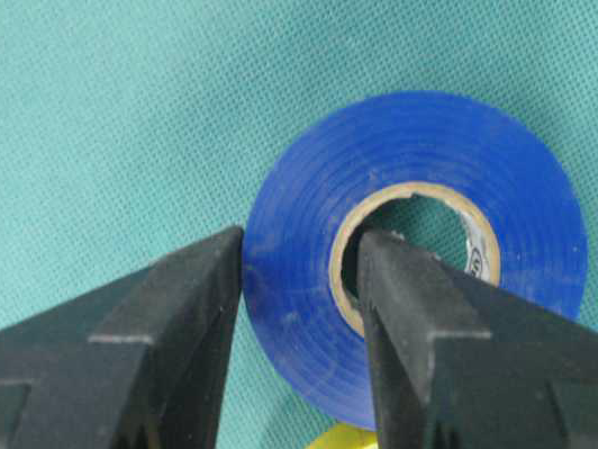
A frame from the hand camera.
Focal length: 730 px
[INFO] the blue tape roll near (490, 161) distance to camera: 14.9 cm
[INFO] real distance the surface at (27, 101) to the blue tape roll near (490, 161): 10.3 cm
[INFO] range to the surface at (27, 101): 16.5 cm
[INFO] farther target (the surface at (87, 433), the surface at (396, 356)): the surface at (396, 356)
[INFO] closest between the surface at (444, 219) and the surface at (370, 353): the surface at (370, 353)
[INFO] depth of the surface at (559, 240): 15.2 cm
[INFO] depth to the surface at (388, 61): 16.4 cm
